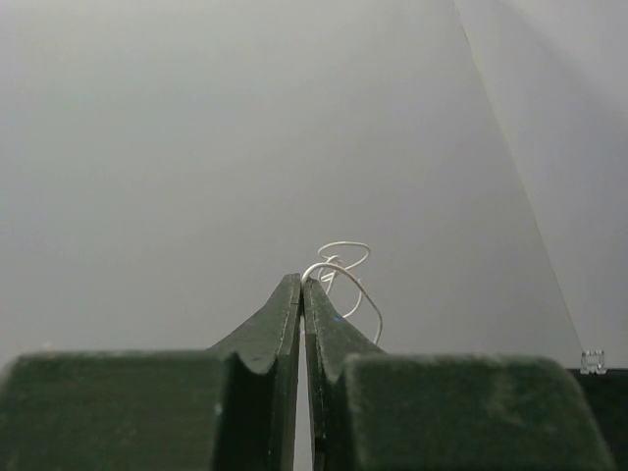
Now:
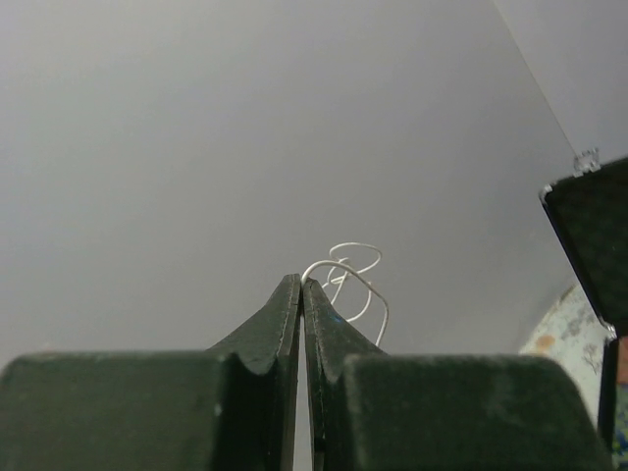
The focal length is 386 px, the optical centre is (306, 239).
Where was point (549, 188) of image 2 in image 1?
hidden
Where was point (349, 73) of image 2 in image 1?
[396, 224]
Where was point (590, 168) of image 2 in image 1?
[596, 370]
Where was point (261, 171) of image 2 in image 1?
hidden
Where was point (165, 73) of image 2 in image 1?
[240, 193]
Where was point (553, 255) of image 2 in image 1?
hidden
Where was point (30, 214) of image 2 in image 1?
[85, 295]
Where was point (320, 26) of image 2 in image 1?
[379, 179]
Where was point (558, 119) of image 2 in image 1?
[564, 296]
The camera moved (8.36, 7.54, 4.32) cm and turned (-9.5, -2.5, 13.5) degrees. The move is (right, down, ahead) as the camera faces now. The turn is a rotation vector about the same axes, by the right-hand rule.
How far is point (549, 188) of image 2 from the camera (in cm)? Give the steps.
Match in image 1: hidden, so can't triangulate
Depth by eye ≈ 47.7 cm
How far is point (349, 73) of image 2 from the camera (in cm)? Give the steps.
Match in image 1: (396, 224)
Lens distortion: small
With the camera's turn undone = (396, 224) rotated by (9.5, 2.5, -13.5) degrees = (402, 135)
Shift in y = 135 - 73 = 62 px
Pixels from centre = 135 - 239 = -104 px
Depth = (focal length * move down - pixels from centre * move ahead) / shift = (386 * 7.54 - (-104) * 4.32) / 62 = (2910.44 - (-449.28)) / 62 = 3359.72 / 62 = 54.2 cm
